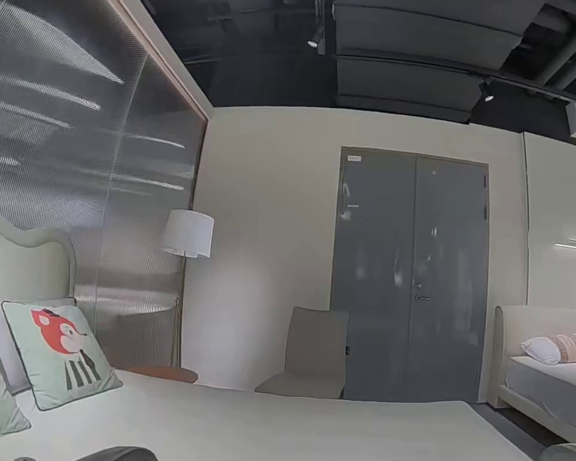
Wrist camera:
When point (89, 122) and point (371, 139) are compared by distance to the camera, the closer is point (89, 122).
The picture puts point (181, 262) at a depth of 10 feet.
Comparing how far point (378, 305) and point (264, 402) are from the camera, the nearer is point (264, 402).
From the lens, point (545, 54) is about 8 feet away.
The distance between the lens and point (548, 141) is 9 feet.
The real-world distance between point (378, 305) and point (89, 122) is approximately 8 feet.
